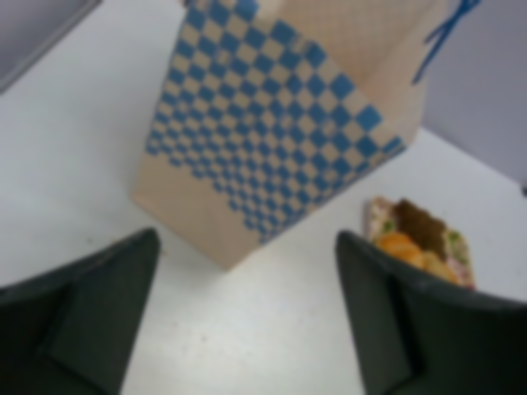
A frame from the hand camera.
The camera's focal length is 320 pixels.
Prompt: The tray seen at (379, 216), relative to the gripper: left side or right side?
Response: Pretty sure it's right.

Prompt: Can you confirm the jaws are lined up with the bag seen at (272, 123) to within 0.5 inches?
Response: No.

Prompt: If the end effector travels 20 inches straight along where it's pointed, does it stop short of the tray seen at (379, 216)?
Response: No.

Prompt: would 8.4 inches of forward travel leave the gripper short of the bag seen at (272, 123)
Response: No.

